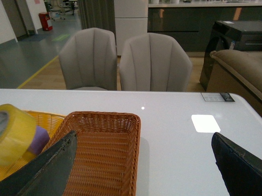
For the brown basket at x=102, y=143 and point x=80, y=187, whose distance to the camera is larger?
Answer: brown basket at x=102, y=143
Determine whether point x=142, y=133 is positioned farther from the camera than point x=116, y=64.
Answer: No
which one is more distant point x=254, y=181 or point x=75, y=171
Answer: point x=75, y=171
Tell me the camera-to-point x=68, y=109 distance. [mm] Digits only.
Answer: 687
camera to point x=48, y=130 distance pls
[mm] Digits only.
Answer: 555
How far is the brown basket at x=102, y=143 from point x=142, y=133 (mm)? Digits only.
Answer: 138
